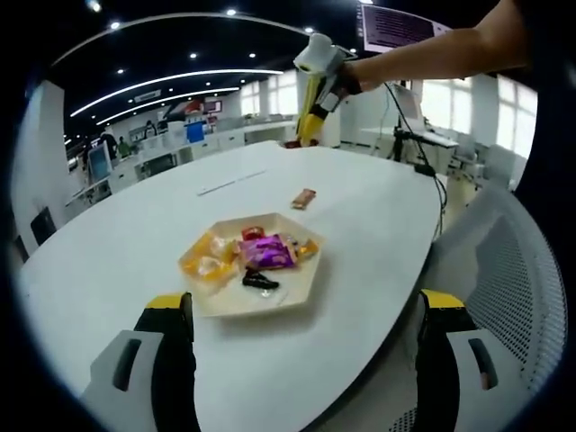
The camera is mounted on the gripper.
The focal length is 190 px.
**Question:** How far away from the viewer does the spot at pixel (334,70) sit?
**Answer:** 26.3 centimeters

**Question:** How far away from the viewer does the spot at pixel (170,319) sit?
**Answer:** 6.4 centimeters

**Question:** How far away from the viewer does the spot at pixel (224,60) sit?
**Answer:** 357.8 centimeters

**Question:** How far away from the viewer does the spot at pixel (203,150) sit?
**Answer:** 214.2 centimeters

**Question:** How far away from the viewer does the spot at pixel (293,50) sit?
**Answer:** 362.7 centimeters

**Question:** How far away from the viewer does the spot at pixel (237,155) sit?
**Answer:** 97.9 centimeters

